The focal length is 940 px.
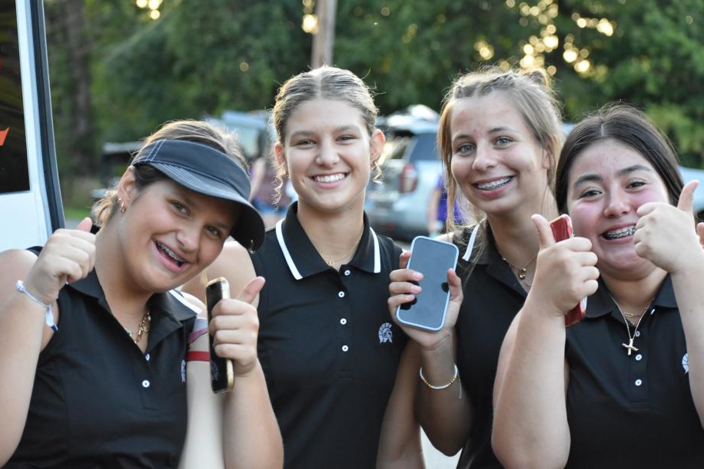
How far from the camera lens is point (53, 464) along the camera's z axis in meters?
2.39

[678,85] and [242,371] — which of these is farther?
[678,85]

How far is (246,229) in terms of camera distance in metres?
2.75

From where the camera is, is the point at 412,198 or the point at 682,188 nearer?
the point at 682,188

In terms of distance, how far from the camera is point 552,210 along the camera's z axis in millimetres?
3611

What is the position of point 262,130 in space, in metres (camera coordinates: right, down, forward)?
(-1.78, -2.07, 18.73)

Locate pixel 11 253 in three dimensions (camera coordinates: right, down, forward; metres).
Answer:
(-0.88, 0.05, 2.44)

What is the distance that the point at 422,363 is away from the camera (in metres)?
3.15

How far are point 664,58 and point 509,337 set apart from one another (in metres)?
21.9

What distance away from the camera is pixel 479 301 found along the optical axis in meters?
3.26

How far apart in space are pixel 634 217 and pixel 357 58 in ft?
77.3

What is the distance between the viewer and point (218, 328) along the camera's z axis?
255 cm

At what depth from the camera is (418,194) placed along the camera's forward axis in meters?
15.2

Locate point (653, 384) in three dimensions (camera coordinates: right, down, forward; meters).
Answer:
(0.85, 0.42, 2.64)

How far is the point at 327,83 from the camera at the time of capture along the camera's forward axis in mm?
3401

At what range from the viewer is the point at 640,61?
2360 centimetres

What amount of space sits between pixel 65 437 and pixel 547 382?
50.0 inches

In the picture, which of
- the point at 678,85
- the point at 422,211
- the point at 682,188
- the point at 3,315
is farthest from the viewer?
the point at 678,85

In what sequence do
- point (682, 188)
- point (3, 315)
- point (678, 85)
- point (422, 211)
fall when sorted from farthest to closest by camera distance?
point (678, 85)
point (422, 211)
point (682, 188)
point (3, 315)

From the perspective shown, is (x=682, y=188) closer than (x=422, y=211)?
Yes

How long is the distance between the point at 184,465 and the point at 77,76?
1346 inches

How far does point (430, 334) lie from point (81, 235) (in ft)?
3.97

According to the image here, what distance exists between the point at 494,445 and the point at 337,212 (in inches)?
41.2
